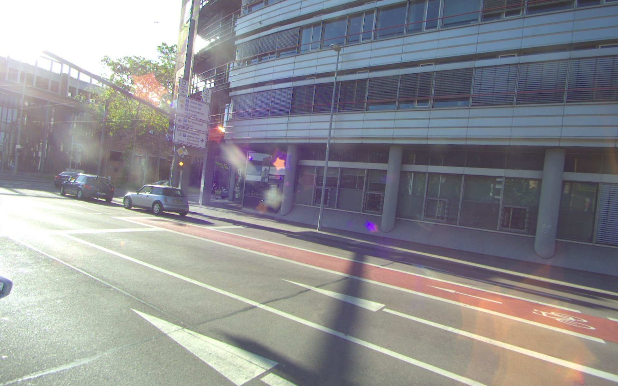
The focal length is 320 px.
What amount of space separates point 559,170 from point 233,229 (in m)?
12.7

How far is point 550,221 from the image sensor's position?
1160 cm

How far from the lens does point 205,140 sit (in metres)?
20.9

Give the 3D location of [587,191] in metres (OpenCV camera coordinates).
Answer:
(10.46, -0.36, 12.00)

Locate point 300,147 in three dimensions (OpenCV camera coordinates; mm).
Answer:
(-572, -3050, 18510)

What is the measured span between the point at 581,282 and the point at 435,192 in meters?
6.10

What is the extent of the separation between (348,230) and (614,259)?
32.1ft

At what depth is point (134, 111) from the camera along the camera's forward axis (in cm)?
4281

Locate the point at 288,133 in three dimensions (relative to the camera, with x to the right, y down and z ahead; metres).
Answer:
(-1.21, -3.57, 17.44)

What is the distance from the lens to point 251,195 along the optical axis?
72.8 feet

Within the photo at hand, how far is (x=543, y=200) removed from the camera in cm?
1180

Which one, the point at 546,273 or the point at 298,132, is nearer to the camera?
the point at 546,273

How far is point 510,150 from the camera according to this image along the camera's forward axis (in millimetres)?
12869

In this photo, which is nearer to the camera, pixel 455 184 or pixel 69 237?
pixel 69 237

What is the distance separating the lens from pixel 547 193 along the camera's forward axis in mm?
11715

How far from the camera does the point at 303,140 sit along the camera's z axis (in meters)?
16.9

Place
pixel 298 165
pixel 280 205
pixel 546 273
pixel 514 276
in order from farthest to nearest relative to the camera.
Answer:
pixel 280 205 → pixel 298 165 → pixel 546 273 → pixel 514 276

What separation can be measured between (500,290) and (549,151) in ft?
22.9

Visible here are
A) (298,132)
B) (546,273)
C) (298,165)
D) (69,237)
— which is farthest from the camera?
(298,165)

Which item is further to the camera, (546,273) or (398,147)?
(398,147)

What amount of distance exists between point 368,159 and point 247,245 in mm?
8902

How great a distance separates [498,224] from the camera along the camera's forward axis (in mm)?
13138

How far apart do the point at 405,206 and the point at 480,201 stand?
3141mm
